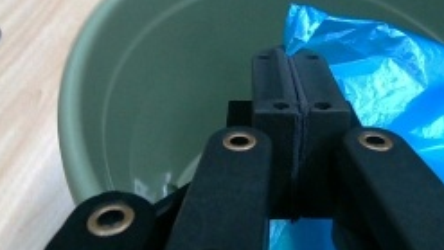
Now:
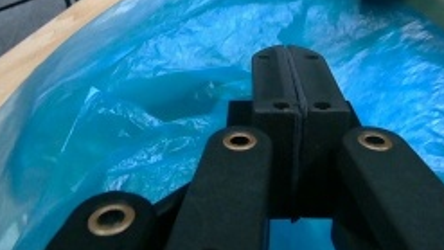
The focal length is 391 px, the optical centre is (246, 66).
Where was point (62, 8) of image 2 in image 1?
out of view
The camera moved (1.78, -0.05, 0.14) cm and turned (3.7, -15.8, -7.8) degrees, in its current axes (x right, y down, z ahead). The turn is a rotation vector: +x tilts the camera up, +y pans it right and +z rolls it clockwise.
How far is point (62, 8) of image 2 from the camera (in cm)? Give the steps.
In image 1: out of view, so can't triangulate
Depth by eye ≈ 147.7 cm
